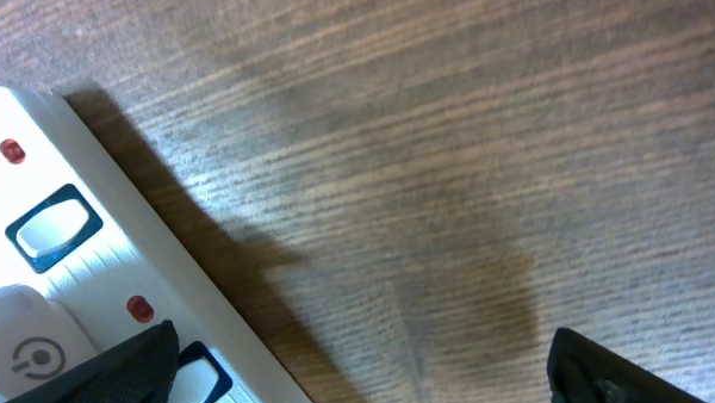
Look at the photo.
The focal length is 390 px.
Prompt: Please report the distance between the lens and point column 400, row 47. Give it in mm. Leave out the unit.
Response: 103

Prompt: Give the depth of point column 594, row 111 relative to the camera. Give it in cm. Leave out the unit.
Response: 9.6

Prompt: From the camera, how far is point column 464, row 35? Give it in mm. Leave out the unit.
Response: 100

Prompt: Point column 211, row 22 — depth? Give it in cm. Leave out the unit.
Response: 11.2

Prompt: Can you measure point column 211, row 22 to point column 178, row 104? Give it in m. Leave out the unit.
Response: 0.026

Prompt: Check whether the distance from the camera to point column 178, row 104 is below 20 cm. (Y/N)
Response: Y.

